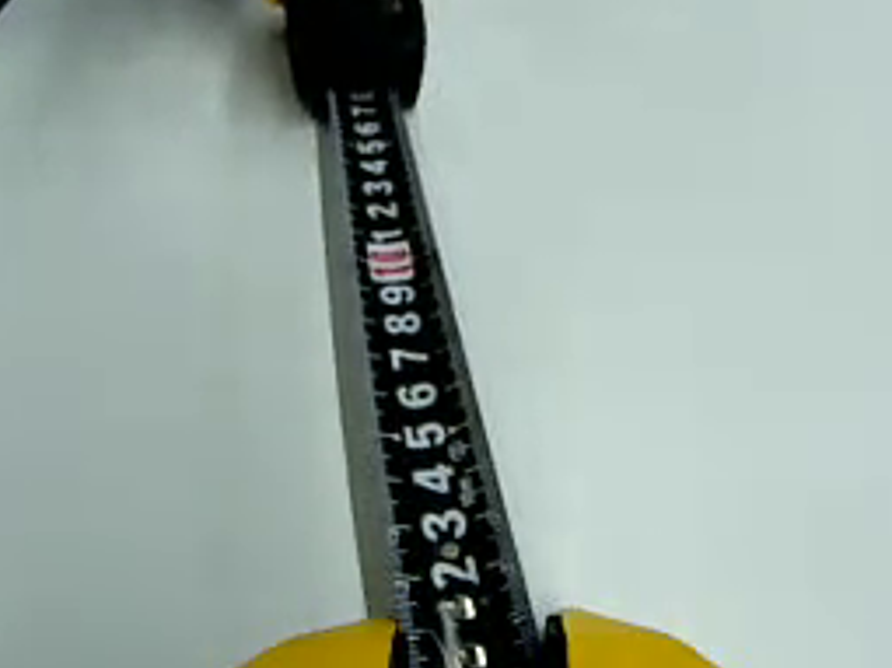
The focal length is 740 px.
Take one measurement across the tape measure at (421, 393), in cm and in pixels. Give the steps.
Actual size: about 2.8 cm
Edge pixels: (344, 415), (469, 381)
Apparent size = sqrt((469 - 344)^2 + (415 - 381)^2) = 130 px
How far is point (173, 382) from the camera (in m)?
0.166
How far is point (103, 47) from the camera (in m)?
0.302
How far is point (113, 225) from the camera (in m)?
0.210
